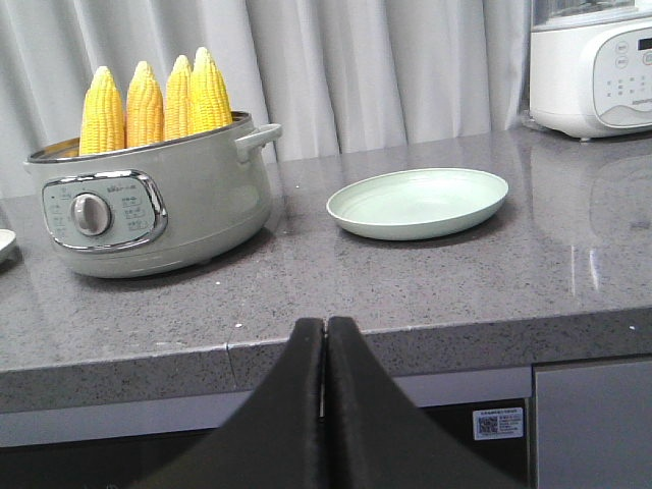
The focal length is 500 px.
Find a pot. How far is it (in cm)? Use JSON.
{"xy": [157, 208], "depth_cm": 46.8}
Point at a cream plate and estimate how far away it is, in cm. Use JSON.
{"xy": [429, 203], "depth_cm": 59.1}
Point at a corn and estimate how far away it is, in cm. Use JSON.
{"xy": [103, 119], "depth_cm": 59.0}
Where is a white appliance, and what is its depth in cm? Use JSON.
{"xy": [589, 45], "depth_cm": 69.6}
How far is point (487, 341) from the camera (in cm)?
36.4
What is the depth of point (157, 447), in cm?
43.4
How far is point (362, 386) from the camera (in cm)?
8.5
